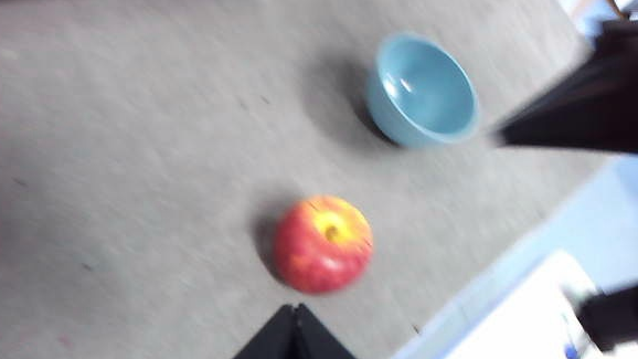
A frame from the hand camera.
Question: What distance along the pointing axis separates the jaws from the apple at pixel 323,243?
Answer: 0.237 metres

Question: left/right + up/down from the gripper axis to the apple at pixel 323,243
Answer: 0.024 metres to the right, 0.079 metres down

